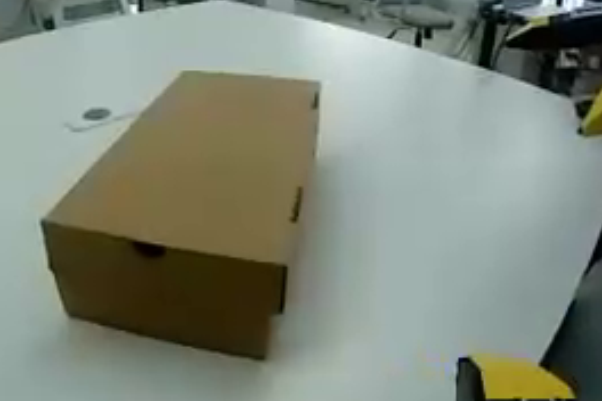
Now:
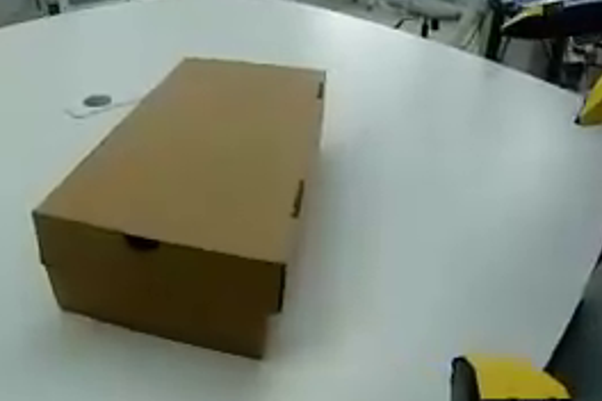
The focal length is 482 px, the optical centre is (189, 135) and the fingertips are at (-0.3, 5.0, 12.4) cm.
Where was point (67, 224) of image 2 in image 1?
[75, 232]
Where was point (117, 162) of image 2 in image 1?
[120, 173]
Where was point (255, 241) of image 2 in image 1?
[257, 245]
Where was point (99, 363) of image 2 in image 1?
[104, 367]
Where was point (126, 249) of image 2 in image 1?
[133, 255]
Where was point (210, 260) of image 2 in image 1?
[215, 264]
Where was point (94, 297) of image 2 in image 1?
[101, 303]
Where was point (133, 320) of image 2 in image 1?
[139, 325]
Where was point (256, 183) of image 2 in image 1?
[255, 191]
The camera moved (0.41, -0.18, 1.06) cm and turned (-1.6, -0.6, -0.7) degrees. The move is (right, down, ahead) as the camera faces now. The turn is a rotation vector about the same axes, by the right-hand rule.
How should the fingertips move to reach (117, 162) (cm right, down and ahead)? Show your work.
Match in image 1: (120, 173)
Lens distortion: small
With the camera's turn undone = (120, 173) rotated by (1.6, 0.6, 0.7) degrees = (125, 159)
Shift in x = 125 - 117 = 8 px, too small to triangulate
Depth ~ 33.4 cm
Right of the camera = (x - centre x) * depth / focal length = (117 - 189) * 33.4 / 482 = -5.0 cm
Down from the camera = (y - centre y) * depth / focal length = (162 - 135) * 33.4 / 482 = 1.9 cm
From the fingertips = (right, down, depth) - fingertips = (-5.0, 1.9, 33.4) - (-0.3, 5.0, 12.4) = (-4.7, -3.1, 21.0) cm
Between the fingers? no
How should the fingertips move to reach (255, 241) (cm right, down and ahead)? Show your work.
Match in image 1: (257, 245)
Lens distortion: small
With the camera's turn undone = (257, 245) rotated by (1.6, 0.6, 0.7) degrees = (260, 232)
Shift in y = 232 - 241 = -9 px, too small to triangulate
Depth ~ 25.6 cm
Right of the camera ~ 3.6 cm
Down from the camera ~ 5.8 cm
From the fingertips = (right, down, depth) - fingertips = (3.6, 5.8, 25.6) - (-0.3, 5.0, 12.4) = (3.9, 0.8, 13.2) cm
Between the fingers? no
